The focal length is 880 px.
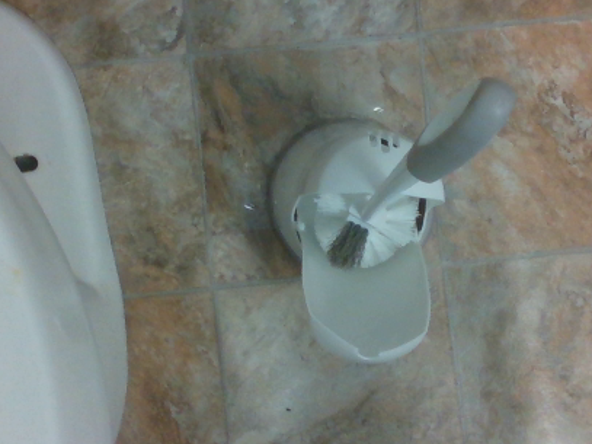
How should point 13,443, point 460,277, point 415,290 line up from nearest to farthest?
point 13,443, point 415,290, point 460,277

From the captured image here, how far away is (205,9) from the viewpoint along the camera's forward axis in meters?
0.729

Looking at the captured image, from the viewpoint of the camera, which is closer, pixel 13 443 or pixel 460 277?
pixel 13 443

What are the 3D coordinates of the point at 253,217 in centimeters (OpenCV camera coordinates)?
(-3.5, -0.4, 73.4)

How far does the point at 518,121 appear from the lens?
741 mm

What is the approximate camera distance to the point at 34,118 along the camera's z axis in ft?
2.313

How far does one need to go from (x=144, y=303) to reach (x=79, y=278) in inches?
2.34

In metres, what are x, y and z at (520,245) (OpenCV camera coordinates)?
(0.186, 0.019, 0.743)

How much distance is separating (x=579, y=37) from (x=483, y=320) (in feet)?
0.821

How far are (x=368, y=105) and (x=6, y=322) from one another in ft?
1.436

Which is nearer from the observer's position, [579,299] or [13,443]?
[13,443]

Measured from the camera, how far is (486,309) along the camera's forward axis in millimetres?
743

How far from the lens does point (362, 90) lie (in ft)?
2.417

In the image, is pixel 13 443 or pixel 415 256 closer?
pixel 13 443

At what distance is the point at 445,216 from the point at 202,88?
22.9 cm

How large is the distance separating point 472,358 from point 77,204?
0.347 metres

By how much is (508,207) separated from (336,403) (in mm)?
217

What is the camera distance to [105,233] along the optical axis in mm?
720

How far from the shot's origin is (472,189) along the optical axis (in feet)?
2.431

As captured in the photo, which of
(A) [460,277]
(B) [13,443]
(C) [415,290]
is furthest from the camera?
(A) [460,277]

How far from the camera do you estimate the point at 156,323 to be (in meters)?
0.732

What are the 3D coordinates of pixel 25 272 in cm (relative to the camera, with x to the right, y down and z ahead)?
(-11.5, 2.2, 37.4)

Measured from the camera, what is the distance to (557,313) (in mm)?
746
